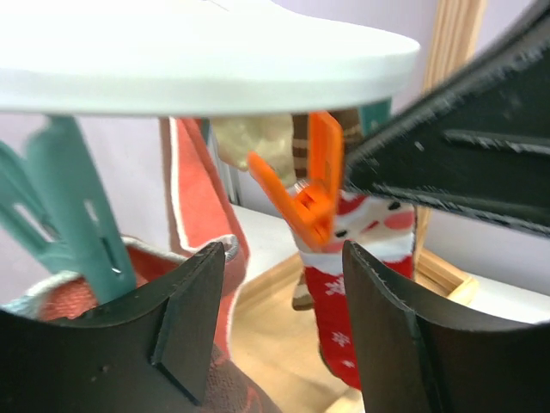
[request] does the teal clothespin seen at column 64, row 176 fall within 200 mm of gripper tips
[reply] Yes.
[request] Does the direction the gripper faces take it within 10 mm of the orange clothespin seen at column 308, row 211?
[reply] No.
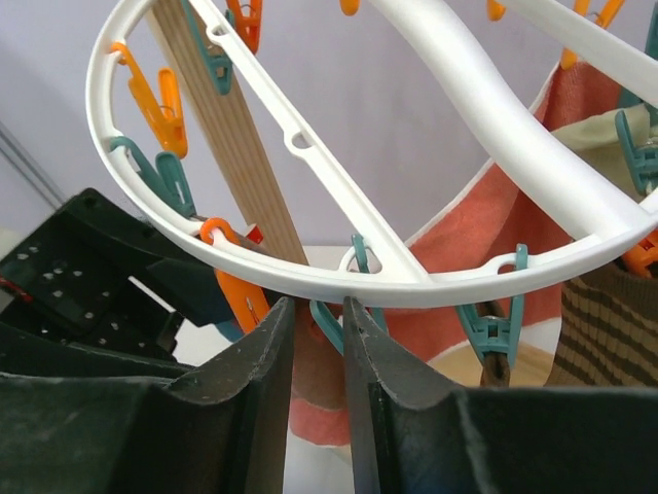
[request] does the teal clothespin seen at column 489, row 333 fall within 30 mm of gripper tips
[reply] No.
